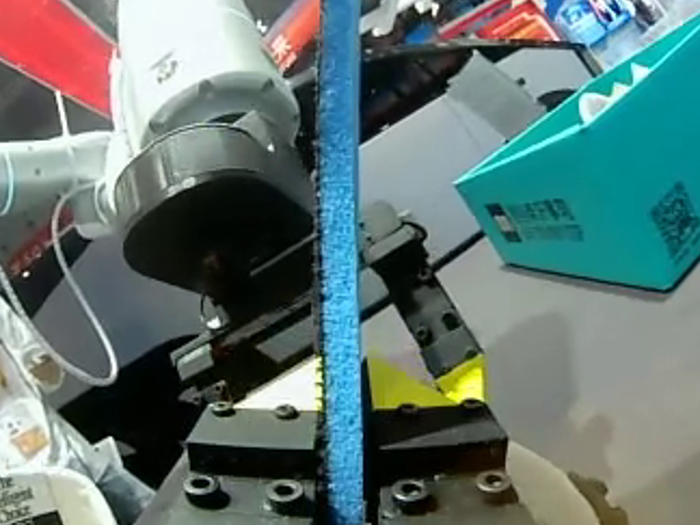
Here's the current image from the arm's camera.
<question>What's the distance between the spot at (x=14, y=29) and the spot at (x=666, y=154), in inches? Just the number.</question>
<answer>241.5</answer>
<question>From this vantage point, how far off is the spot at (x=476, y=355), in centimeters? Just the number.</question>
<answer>16.6</answer>
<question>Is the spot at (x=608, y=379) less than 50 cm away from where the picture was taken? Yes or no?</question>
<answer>Yes.</answer>
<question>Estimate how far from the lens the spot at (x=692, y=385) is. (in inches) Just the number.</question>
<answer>7.5</answer>
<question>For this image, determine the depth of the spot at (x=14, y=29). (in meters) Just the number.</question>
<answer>3.847</answer>
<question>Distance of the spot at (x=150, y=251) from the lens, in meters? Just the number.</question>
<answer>0.163</answer>
